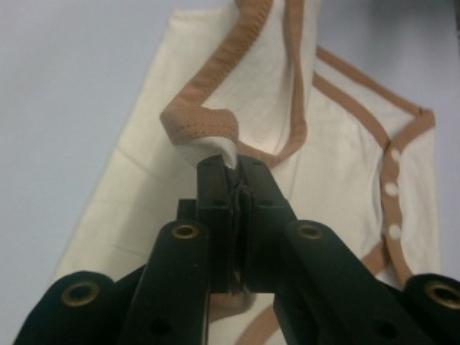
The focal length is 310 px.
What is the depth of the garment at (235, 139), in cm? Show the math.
Actual size ≈ 22.7 cm
Edge pixels: (122, 137), (433, 145)
Apparent size = √((433 - 122)² + (145 - 137)²) = 311 px
Distance = focal length · actual size / apparent size = 310 · 22.7 / 311 = 22.6 cm
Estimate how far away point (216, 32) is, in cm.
28.8
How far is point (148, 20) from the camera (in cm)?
30.4
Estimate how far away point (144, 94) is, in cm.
26.1
